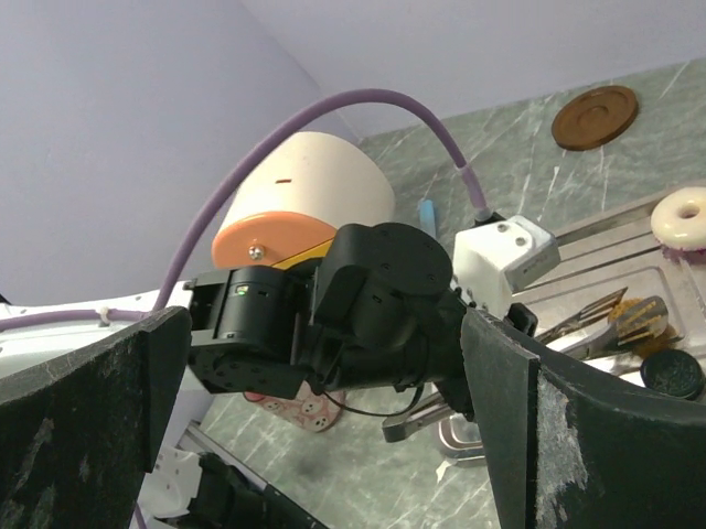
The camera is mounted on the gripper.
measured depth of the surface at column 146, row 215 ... 80.5 centimeters.
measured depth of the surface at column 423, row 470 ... 53.5 centimeters.
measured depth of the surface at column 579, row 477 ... 7.6 centimeters.
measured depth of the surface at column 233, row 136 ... 91.0 centimeters.
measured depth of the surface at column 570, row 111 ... 69.4 centimeters.
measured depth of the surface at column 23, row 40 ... 68.1 centimeters.
